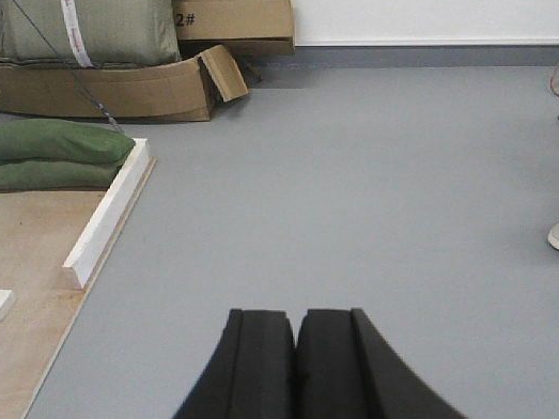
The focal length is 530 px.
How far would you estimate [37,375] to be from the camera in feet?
3.924

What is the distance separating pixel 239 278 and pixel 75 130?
75.4 cm

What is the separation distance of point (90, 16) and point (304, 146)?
88.9 centimetres

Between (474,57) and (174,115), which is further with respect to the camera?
(474,57)

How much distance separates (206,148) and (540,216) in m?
1.161

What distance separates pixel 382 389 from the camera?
9.8cm

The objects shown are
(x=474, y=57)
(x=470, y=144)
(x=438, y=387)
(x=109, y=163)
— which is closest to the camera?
(x=438, y=387)

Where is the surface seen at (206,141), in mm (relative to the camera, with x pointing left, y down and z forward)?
(278, -260, 2043)

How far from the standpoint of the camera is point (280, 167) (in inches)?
73.78

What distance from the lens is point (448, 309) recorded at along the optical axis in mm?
1313

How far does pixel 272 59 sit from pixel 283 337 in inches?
101.11

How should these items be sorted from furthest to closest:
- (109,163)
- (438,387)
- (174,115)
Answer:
1. (174,115)
2. (109,163)
3. (438,387)

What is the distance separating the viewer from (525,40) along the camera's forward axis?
2413mm

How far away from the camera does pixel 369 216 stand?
5.330 feet

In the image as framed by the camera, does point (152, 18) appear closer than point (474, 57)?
Yes

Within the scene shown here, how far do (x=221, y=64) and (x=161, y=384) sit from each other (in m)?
1.375

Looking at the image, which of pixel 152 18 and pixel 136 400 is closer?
pixel 136 400

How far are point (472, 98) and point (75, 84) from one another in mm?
1610

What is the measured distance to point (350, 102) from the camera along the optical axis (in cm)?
226.3

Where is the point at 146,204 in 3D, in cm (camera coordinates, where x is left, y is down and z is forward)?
(42.5, -1.5, 172.3)

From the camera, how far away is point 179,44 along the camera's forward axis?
2.240 meters

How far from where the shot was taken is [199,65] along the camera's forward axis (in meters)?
2.061

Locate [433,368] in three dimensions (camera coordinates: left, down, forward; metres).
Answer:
(-0.342, 0.353, 1.178)
